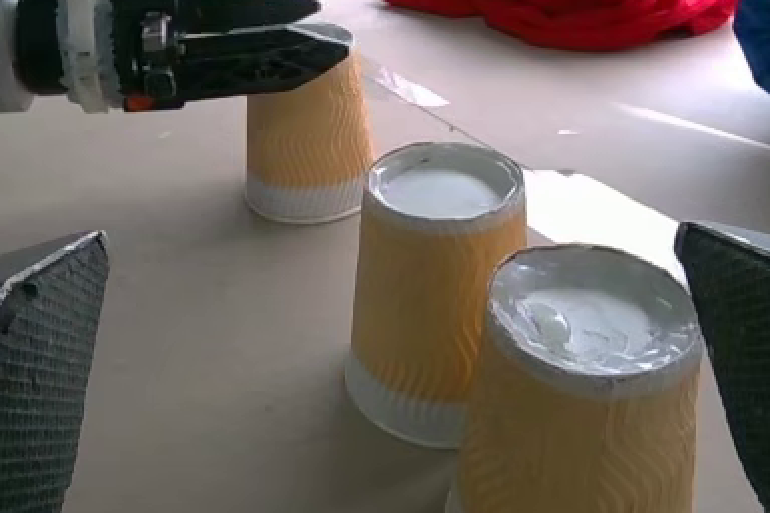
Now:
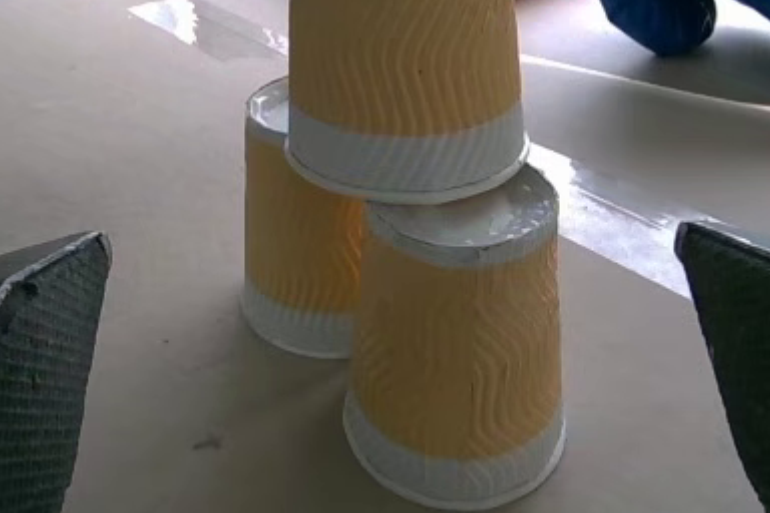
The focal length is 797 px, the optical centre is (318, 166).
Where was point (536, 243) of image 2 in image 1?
[678, 376]
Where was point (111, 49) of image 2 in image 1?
hidden
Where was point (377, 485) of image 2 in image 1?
out of view
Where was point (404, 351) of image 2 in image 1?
[519, 472]
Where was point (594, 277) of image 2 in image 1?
hidden
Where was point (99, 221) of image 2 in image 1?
[207, 268]
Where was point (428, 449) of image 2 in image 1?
out of view
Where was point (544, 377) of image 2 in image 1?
out of view
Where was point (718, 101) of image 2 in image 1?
out of view
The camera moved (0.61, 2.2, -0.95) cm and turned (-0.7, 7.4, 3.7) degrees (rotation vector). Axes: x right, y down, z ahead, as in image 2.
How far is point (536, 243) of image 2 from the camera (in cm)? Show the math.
In image 1: (678, 376)
Lens distortion: small
Without the rotation = (678, 376) rotated by (0.7, -7.4, -3.7) degrees = (571, 337)
Disparity in y = 337 − 243 = 94 px
Pixels from centre = 337 − 166 = 171 px
Depth = (focal length × move down − pixels from centre × move ahead) ÷ disparity = (797 × 2.2 − 171 × (-0.95)) ÷ 94 = (1753.4 − (-162.45)) ÷ 94 = 1915.85 ÷ 94 = 20.4 cm
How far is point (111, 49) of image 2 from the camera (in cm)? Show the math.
In image 1: hidden, so can't triangulate
Depth by eye ≈ 57.1 cm
